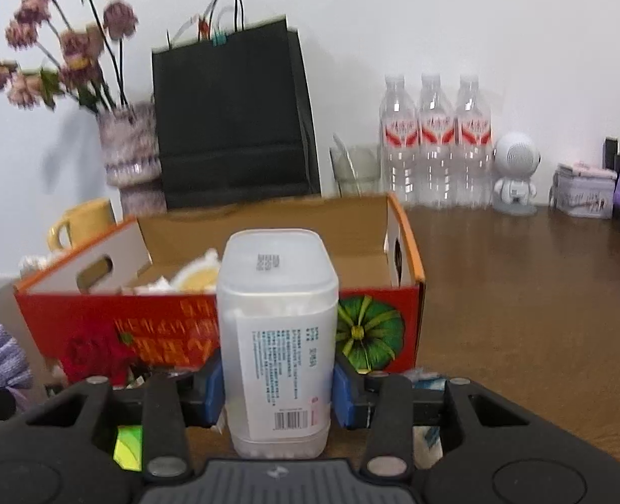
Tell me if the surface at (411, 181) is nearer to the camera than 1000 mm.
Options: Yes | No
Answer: Yes
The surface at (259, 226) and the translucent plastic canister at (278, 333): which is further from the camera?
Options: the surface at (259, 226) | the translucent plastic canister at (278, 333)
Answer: the surface at (259, 226)
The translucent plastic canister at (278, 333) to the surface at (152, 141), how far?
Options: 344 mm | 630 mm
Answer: 630 mm
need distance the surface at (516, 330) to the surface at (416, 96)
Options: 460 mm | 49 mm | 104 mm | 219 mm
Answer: 460 mm
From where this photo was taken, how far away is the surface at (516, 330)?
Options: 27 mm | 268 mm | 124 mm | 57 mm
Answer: 268 mm
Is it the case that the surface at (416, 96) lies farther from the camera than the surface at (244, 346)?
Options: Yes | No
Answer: Yes
